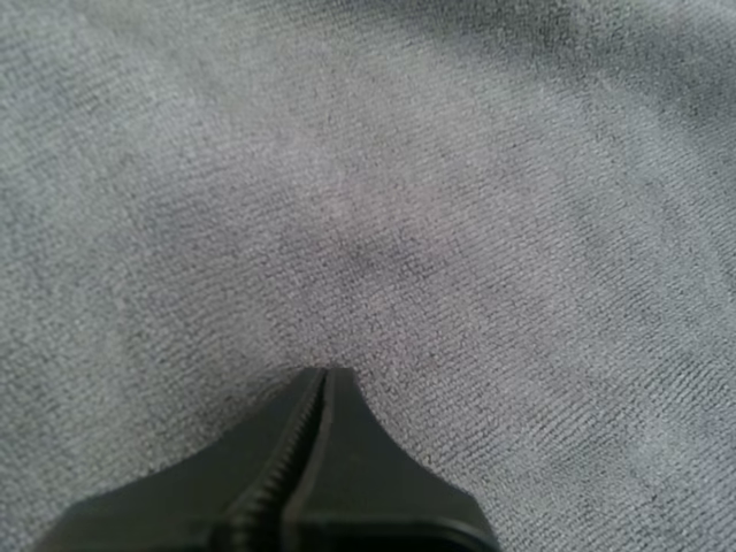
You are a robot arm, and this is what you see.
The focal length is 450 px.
The camera sees the surface at (305,38) at a depth of 128mm.
The z-distance from the camera to the surface at (289,215) is 120mm.
The surface at (528,56) has a depth from the camera of 149mm.
The range from the camera to the surface at (427,223) is 131mm.
